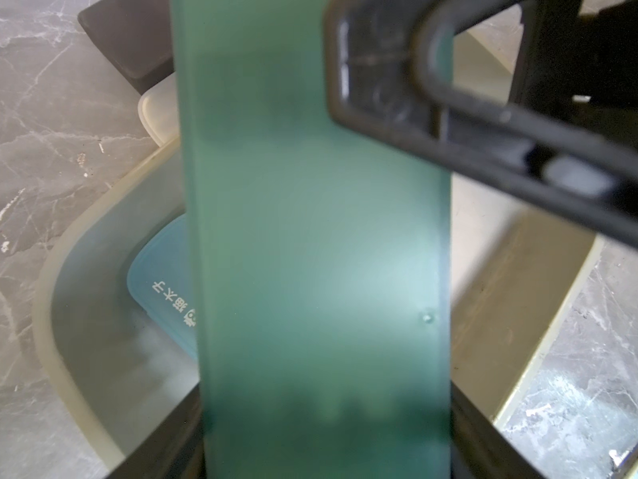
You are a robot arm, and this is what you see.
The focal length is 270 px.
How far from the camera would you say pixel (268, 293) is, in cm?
The camera is separated from pixel (268, 293) by 6.8 cm.

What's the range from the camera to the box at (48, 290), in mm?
The estimated depth of the box at (48, 290) from the camera is 139 mm.

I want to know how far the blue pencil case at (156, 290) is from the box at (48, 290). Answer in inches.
Straight-line distance, the blue pencil case at (156, 290) to the box at (48, 290): 2.0 in.

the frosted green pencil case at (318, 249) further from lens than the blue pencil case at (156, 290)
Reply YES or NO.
NO.

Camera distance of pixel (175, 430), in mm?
Measured from the camera, pixel (175, 430) is 69 mm away.

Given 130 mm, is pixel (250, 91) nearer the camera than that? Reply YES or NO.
YES.

